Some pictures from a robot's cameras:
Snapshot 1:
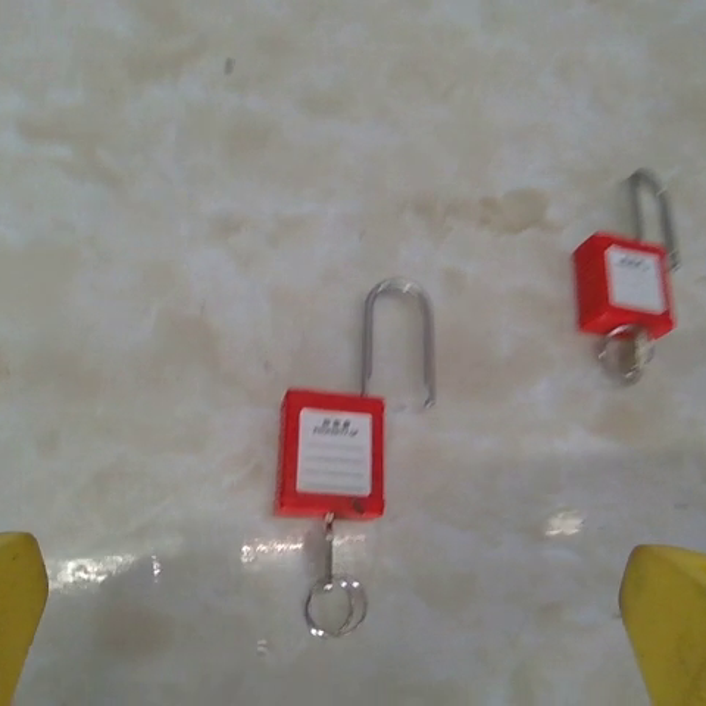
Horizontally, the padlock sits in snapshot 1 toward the right.
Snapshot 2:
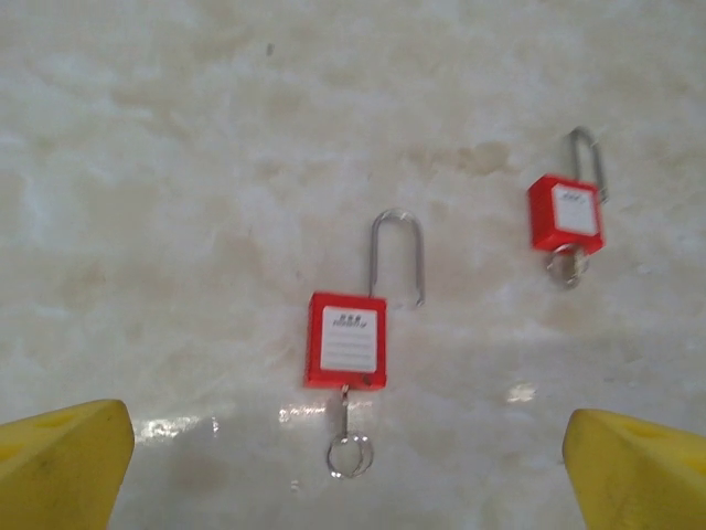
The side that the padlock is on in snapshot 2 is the right.
